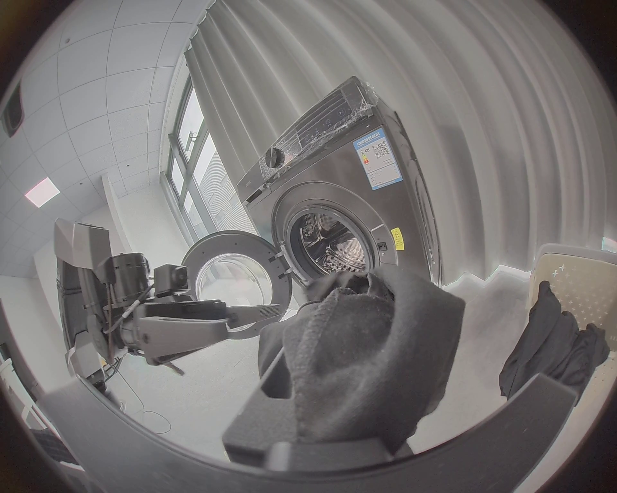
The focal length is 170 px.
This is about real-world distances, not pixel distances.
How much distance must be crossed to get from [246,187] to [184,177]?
8.639ft

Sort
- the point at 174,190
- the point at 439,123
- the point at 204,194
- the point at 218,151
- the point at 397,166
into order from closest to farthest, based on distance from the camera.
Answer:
the point at 397,166 < the point at 439,123 < the point at 218,151 < the point at 204,194 < the point at 174,190

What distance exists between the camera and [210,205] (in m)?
2.362

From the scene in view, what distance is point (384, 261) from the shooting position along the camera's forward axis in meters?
0.402

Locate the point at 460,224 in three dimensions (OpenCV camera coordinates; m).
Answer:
(0.684, -0.098, 0.589)

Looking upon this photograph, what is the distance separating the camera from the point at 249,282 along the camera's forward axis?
600mm

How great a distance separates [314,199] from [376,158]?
0.658 feet

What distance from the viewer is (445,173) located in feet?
1.769

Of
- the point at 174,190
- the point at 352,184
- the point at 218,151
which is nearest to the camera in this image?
the point at 352,184

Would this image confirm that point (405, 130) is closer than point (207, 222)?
Yes

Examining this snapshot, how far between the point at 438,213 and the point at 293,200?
587 mm

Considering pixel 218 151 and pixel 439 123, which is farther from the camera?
pixel 218 151

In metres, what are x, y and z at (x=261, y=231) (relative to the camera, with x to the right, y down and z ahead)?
(-0.199, -0.062, 0.682)

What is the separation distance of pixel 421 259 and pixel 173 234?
4.334 meters

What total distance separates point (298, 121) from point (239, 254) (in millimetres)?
479

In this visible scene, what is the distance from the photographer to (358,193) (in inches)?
14.09

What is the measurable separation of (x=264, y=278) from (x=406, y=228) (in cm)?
51.7

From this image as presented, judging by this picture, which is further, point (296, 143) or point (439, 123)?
point (439, 123)

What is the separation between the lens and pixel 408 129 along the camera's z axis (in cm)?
49.7

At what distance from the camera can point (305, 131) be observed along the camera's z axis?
1.156 feet

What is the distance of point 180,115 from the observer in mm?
1710

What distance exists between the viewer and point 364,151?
30.2 centimetres

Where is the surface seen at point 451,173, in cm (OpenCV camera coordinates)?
(59.5, -30.7, 53.1)
